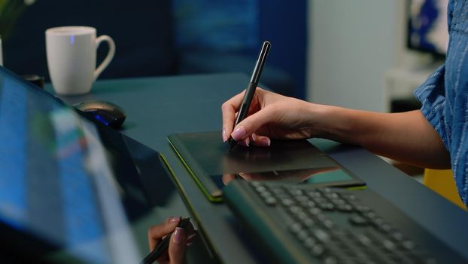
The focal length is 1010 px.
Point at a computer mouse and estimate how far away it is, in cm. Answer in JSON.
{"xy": [103, 112], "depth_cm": 137.0}
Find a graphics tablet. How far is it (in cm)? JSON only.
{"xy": [256, 163], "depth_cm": 117.1}
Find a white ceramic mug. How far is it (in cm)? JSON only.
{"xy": [74, 58], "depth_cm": 163.5}
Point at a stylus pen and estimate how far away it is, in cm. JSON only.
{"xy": [251, 87], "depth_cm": 129.3}
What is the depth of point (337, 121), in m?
1.302
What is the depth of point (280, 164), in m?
1.167
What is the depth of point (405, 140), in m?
1.354
